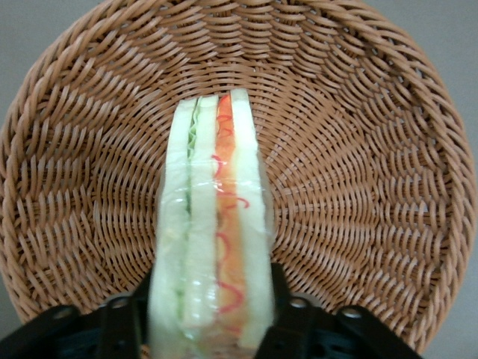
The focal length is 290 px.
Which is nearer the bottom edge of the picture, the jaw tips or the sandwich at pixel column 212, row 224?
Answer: The jaw tips.
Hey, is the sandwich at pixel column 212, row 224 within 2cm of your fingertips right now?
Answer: No.
